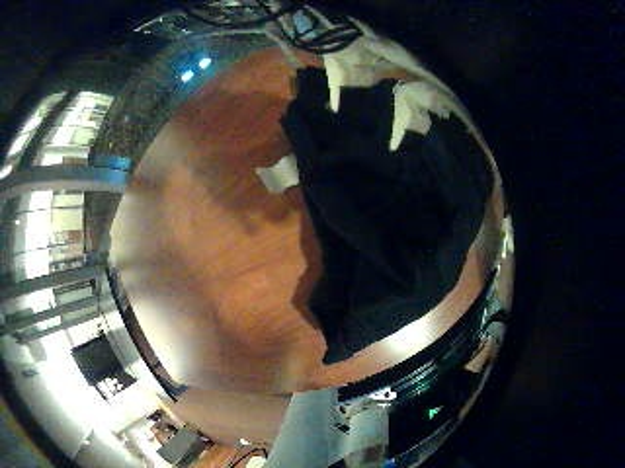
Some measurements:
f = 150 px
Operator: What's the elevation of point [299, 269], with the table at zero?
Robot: 0.0 centimeters
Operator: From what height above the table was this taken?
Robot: 16.4 centimeters
